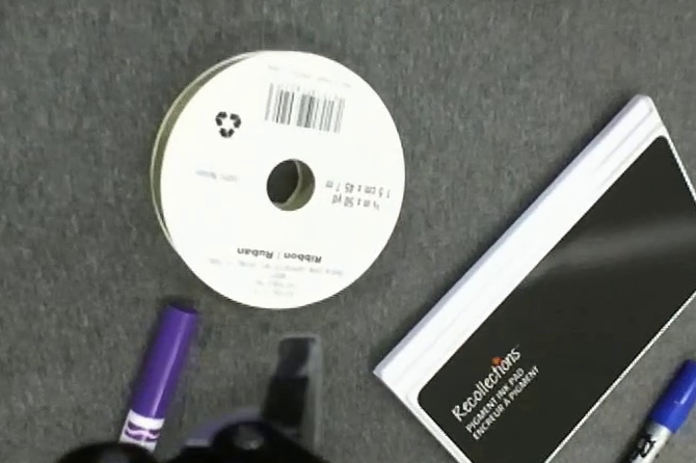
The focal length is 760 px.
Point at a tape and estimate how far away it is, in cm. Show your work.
Pixel: (284, 242)
Endpoints: (277, 51), (277, 308)
Apparent size = 308 - 51 = 257 px
True size ~ 10.1 cm
Distance = focal length * true size / apparent size = 760 * 10.1 / 257 = 29.9 cm
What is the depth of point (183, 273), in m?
0.312
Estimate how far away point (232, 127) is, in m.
0.283
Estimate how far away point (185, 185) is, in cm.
28.2
